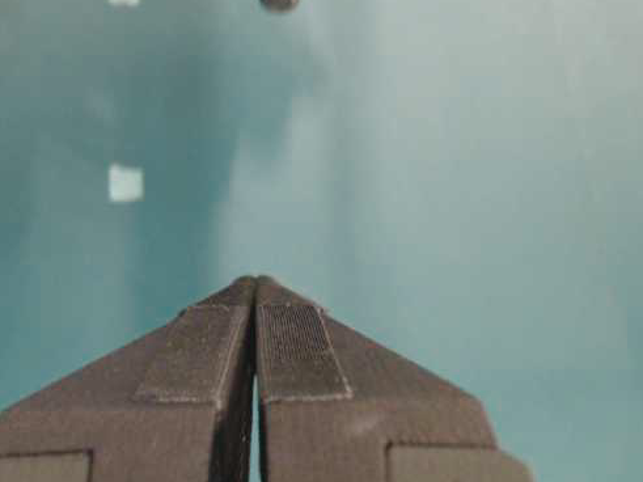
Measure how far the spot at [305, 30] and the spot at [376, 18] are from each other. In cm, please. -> 3.1
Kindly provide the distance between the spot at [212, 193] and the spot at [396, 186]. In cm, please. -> 7.1
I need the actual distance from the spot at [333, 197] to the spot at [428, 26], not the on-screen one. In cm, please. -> 9.3
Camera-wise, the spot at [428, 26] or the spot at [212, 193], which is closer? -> spot at [212, 193]
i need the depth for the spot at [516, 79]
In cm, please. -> 35.3
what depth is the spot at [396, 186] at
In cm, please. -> 32.3
